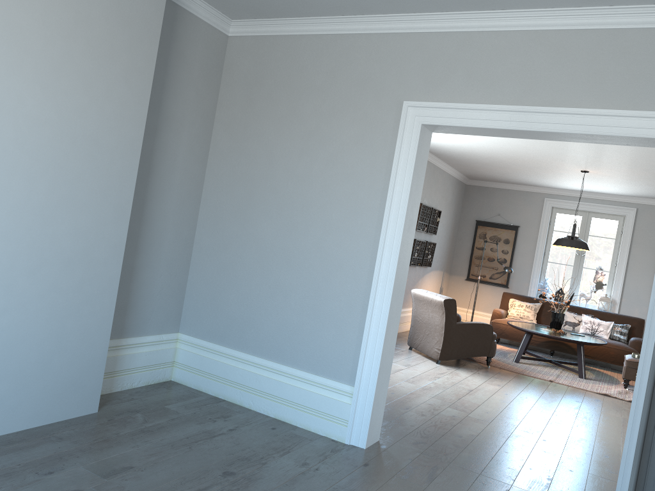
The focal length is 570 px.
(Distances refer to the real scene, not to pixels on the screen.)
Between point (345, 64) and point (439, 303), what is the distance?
363cm

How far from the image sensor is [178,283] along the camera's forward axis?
426 cm

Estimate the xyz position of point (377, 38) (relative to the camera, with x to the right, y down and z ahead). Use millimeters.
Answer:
(330, -1336, 3729)

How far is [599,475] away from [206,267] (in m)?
3.10

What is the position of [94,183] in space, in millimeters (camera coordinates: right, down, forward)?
(-1290, -326, 3146)

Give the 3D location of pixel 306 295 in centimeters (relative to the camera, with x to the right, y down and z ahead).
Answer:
(-15, 37, 385)

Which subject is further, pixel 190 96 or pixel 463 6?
pixel 190 96

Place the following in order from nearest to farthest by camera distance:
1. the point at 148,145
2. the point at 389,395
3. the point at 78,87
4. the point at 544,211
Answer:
1. the point at 78,87
2. the point at 148,145
3. the point at 389,395
4. the point at 544,211

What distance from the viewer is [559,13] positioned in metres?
3.15

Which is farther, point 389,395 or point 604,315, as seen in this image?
point 604,315

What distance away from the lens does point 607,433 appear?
4916mm

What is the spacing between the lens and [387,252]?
3.57 metres

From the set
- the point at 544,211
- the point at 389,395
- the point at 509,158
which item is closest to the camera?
the point at 389,395

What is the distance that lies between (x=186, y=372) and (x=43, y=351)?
1.35m

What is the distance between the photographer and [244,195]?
4149mm

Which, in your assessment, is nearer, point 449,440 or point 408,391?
point 449,440

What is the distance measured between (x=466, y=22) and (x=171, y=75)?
1971mm

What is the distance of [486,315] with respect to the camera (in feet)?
33.9

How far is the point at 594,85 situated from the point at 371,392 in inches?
86.7

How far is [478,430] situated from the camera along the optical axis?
4.35 meters

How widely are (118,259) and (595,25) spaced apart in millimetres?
3009

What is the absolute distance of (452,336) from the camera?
6660mm

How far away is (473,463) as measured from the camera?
364 centimetres
